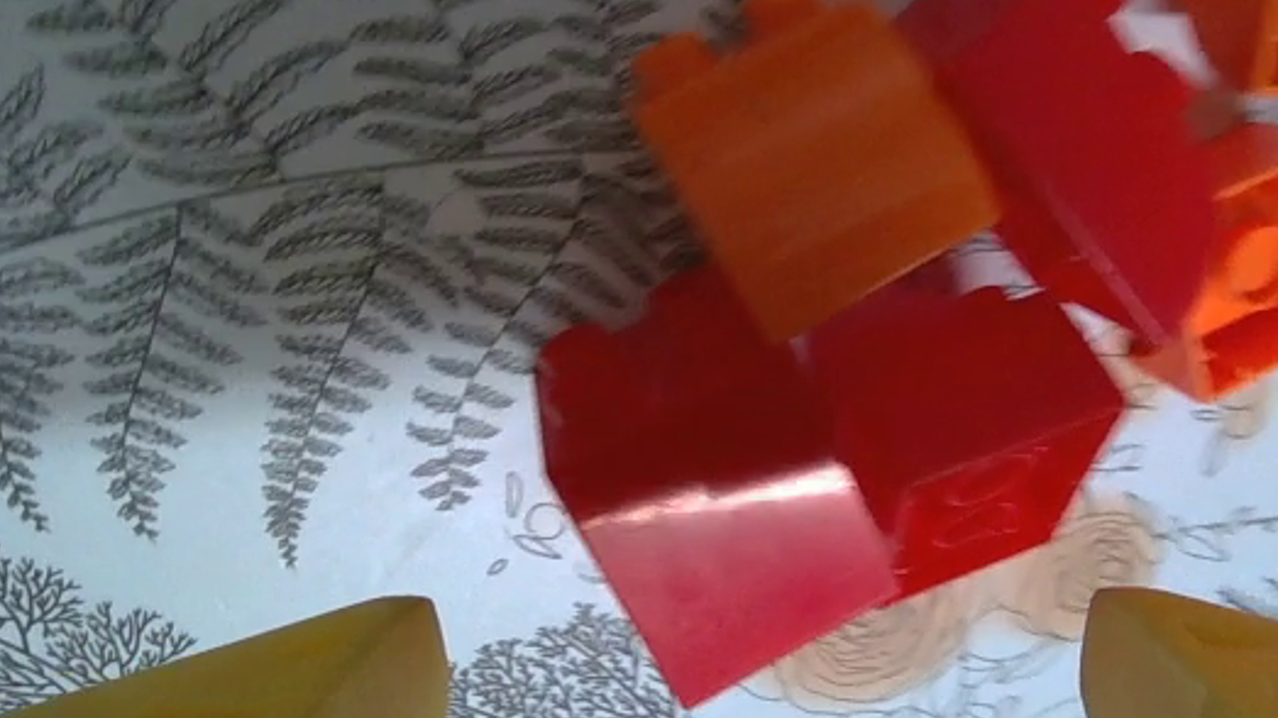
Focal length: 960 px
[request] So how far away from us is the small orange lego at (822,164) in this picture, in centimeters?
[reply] 10.6 centimeters
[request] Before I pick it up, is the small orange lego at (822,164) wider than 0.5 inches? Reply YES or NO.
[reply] YES
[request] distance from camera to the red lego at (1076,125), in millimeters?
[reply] 110 millimeters
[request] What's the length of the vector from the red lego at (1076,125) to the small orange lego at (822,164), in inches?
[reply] 1.2 inches
